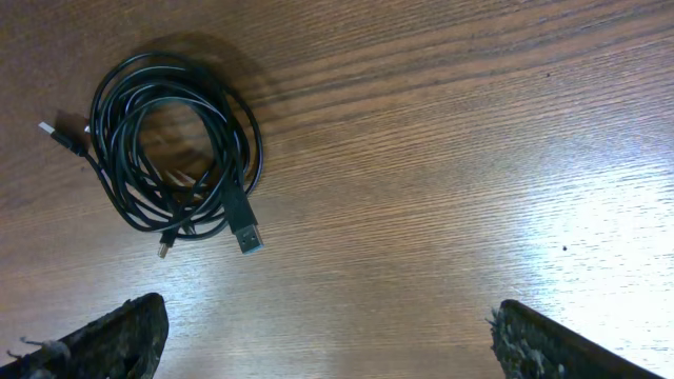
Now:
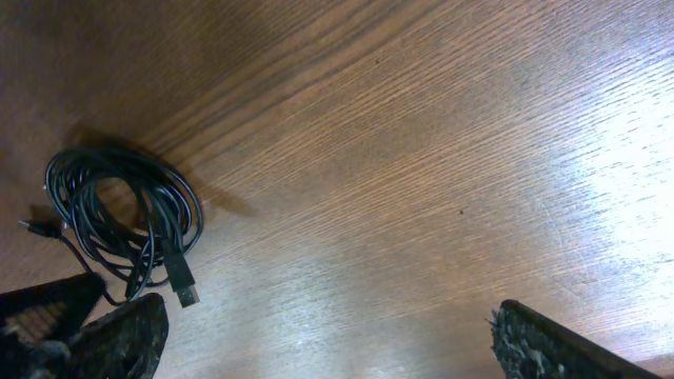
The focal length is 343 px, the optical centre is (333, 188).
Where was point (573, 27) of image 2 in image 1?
out of view
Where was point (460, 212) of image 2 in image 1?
[564, 248]
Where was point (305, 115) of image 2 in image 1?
[450, 106]
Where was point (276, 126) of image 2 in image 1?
[412, 109]
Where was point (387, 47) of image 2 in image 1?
[564, 64]
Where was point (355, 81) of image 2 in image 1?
[517, 88]
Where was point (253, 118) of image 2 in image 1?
[391, 93]
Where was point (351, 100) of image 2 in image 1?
[504, 105]
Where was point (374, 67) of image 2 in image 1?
[543, 80]
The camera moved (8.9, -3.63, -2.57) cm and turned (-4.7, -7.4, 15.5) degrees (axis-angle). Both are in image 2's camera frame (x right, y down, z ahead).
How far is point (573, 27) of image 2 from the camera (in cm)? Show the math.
Same point in image 1: out of view, so can't triangulate
Depth by eye: about 15.9 cm
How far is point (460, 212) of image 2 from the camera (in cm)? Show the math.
Same point in image 1: (564, 248)
Lens distortion: small
Without the rotation = (564, 248) rotated by (4.7, 7.4, -15.5) degrees = (638, 148)
Disparity in x = 638 - 460 = 178 px
Pixels from centre = 638 - 333 = 305 px
Depth = (focal length * move right - pixels from centre * move ahead) / disparity = (343 * 8.9 - 305 * (-2.57)) / 178 = (3052.7 - (-783.85)) / 178 = 3836.55 / 178 = 21.6 cm
